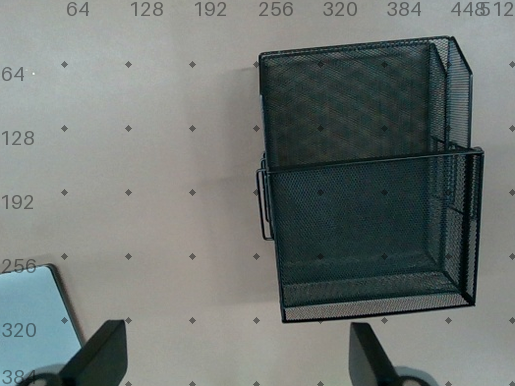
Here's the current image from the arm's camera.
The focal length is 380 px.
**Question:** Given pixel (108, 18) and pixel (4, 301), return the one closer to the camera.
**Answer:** Pixel (108, 18) is in front.

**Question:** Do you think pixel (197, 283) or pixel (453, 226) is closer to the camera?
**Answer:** Pixel (453, 226) sits closer.

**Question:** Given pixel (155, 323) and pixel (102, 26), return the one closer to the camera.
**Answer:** pixel (102, 26)

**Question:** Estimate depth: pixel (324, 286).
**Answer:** About 54.5 centimetres.

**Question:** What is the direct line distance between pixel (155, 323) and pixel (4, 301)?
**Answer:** That's roughly 25.4 centimetres.

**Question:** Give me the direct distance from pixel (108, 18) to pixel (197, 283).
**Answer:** It's about 42.3 centimetres.

